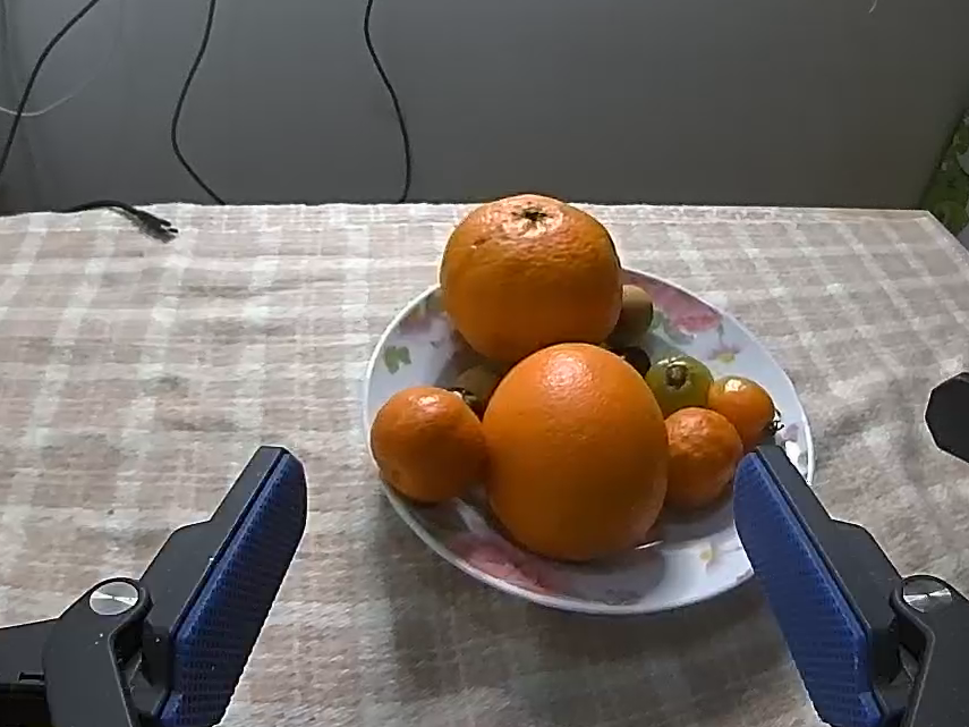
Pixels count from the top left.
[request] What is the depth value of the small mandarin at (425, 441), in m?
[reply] around 0.206 metres
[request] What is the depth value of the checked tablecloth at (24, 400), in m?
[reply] around 0.250 metres
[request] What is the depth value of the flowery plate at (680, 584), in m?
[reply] around 0.211 metres
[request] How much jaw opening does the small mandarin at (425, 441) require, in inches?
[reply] around 1.4 inches
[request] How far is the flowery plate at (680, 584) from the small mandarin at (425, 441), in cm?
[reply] around 9.7 centimetres
